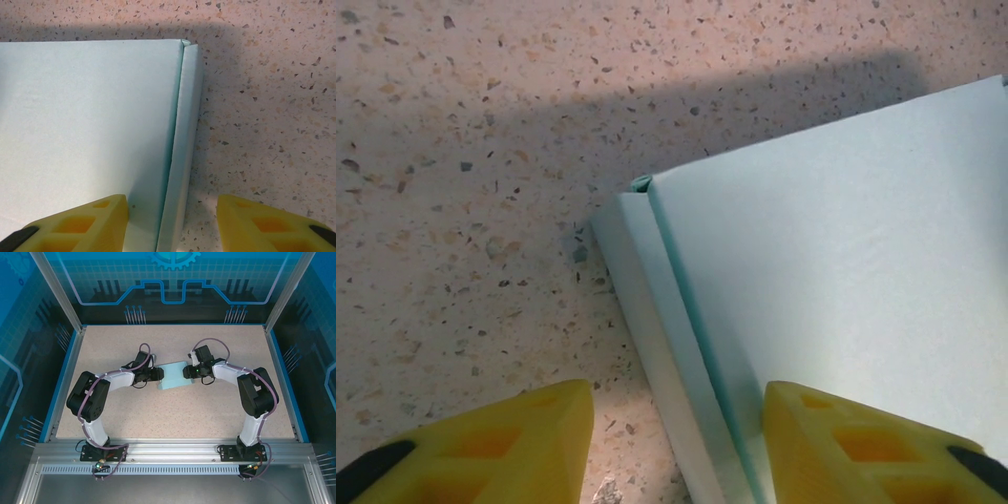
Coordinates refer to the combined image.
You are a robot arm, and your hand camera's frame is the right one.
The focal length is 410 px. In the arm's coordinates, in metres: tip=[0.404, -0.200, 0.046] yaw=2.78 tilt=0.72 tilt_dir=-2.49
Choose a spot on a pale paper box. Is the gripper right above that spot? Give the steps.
Pale paper box: at (840, 262)
Where the gripper would land: (677, 401)
Error right in the picture ≈ 0.044 m
Error up in the picture ≈ 0.033 m
Picture right, in the arm's axes = (cos(yaw), sin(yaw)) = (cos(2.78), sin(2.78)) = (-0.935, 0.354)
Picture up, in the arm's axes = (-sin(yaw), cos(yaw)) = (-0.354, -0.935)
Move = error right · picture right + error up · picture up = 0.044 · (-0.935, 0.354) + 0.033 · (-0.354, -0.935) = (-0.053, -0.015) m
Goal = tip + move = (0.404, -0.200) + (-0.053, -0.015) = (0.351, -0.215) m
Distance to move = √((-0.053)² + (-0.015)²) = 0.055 m
Lined up (within 0.02 m)? 0.055 ≥ 0.02, so no
